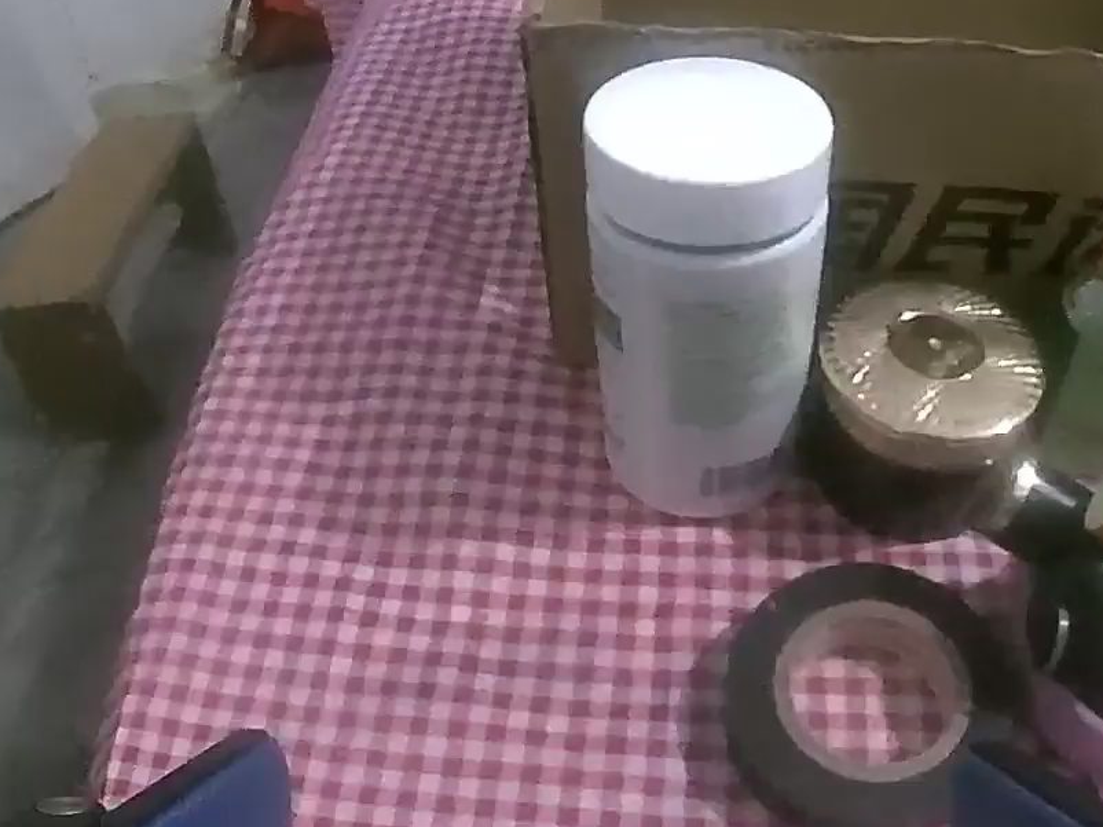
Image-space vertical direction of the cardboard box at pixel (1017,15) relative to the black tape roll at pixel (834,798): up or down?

up

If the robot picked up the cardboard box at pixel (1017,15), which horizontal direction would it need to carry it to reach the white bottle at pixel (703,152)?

left

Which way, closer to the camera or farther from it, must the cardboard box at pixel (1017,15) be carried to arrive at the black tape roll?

closer

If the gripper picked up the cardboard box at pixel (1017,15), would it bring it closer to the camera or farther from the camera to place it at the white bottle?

closer

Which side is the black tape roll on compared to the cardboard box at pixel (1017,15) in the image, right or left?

left

